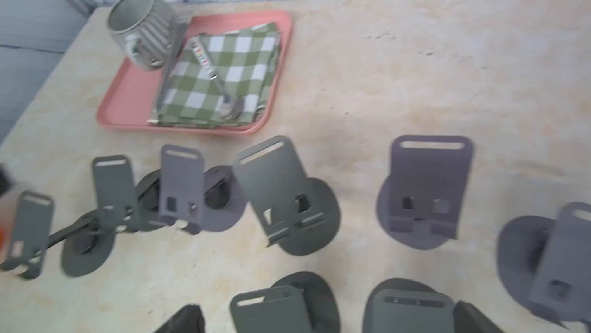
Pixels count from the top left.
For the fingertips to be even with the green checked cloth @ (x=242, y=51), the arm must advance 36.9 centimeters.
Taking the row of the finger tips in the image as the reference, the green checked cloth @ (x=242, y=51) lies above it.
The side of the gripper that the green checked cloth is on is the left.
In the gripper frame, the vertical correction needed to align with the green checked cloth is 4.8 centimeters up.
